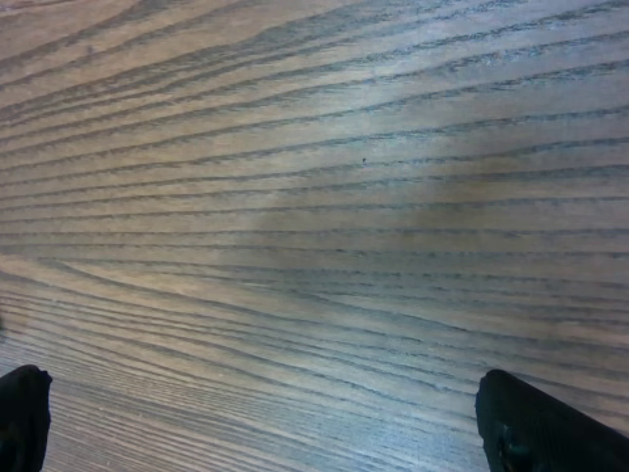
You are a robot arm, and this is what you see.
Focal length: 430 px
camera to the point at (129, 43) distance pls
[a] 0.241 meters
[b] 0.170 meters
b
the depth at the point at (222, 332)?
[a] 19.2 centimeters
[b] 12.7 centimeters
a
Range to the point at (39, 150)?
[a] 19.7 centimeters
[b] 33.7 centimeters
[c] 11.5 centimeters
a
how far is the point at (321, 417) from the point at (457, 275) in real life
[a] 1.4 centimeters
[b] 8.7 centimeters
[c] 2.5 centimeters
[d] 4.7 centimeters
b
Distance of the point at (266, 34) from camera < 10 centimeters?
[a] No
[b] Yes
a
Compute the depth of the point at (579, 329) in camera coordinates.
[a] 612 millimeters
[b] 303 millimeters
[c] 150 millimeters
c
